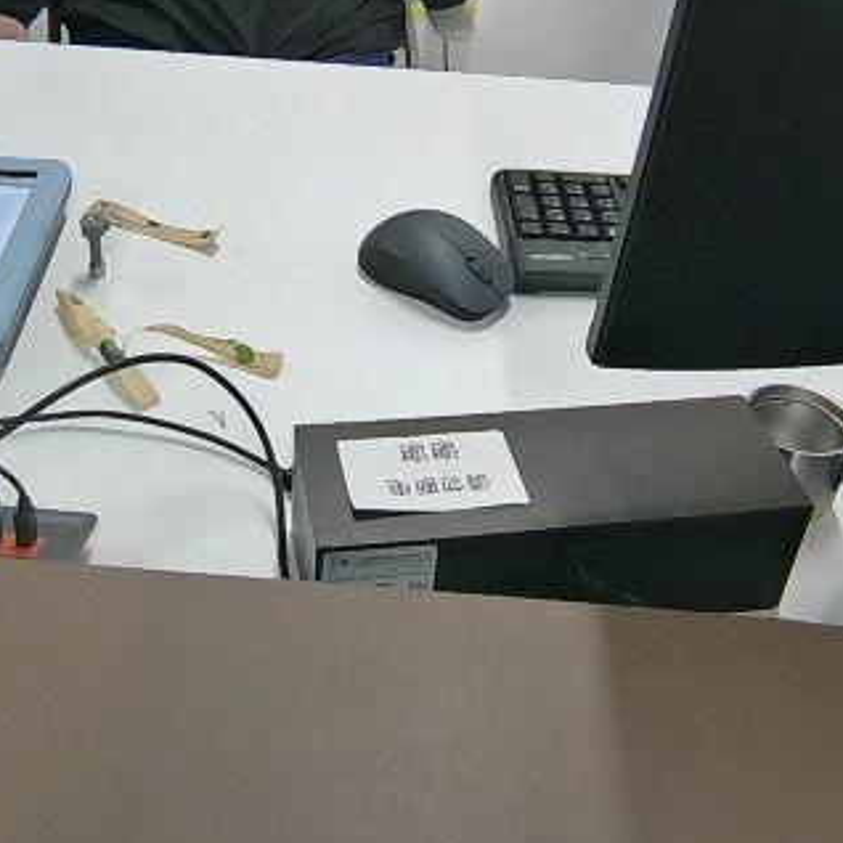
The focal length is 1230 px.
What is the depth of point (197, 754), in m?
0.39
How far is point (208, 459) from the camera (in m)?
0.65
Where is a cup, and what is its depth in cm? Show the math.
Position in the image: (812, 430)
Edges: (785, 385), (842, 477)
Size in pixels = sqrt((842 - 785)^2 + (477 - 385)^2) = 108 px
True size: about 5.6 cm
Distance = focal length * true size / size in pixels = 1230 * 5.6 / 108 = 63.8 cm
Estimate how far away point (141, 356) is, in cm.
65.8
